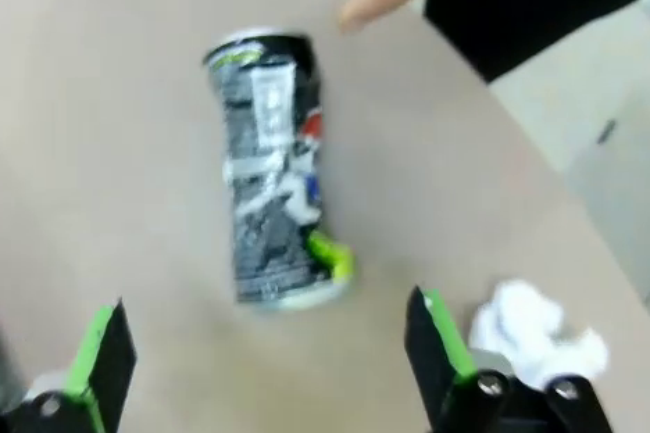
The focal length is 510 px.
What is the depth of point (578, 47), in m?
1.143
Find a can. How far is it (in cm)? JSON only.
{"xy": [270, 168], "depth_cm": 20.1}
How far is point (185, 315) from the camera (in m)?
0.236
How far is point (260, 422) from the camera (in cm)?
22.6
